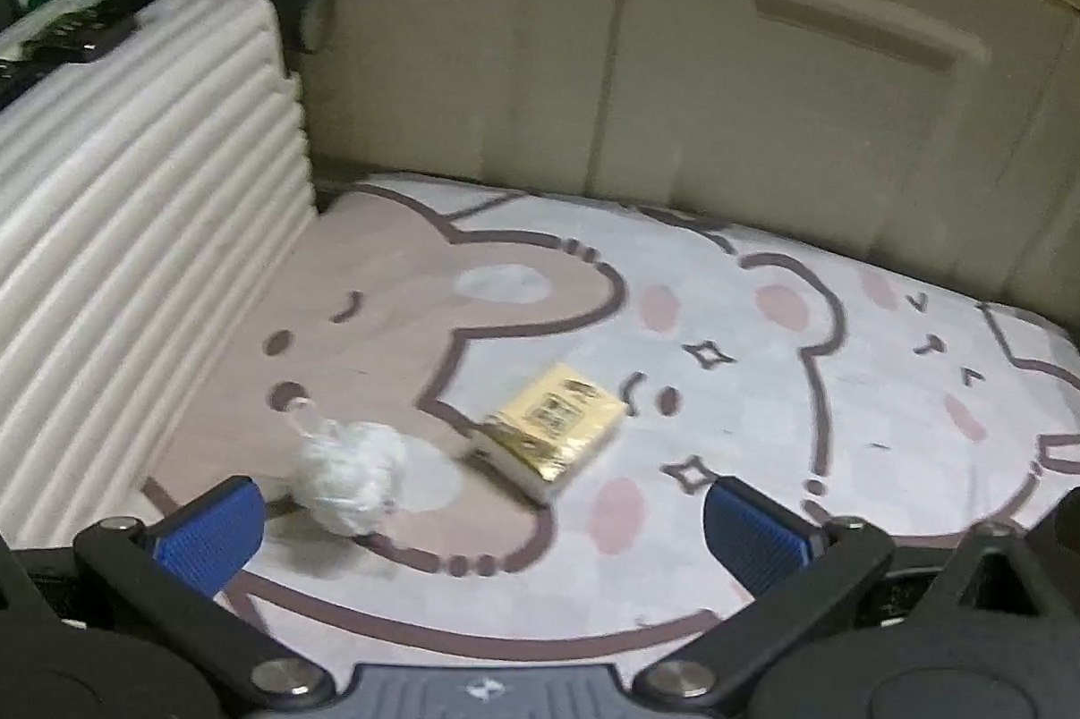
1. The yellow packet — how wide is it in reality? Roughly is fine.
7 cm wide.
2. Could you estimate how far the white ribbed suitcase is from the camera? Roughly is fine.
Its depth is about 25 cm.
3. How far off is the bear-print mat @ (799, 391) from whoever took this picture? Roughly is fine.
42 cm from the camera.
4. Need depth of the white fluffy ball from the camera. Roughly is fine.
Somewhere near 30 cm.
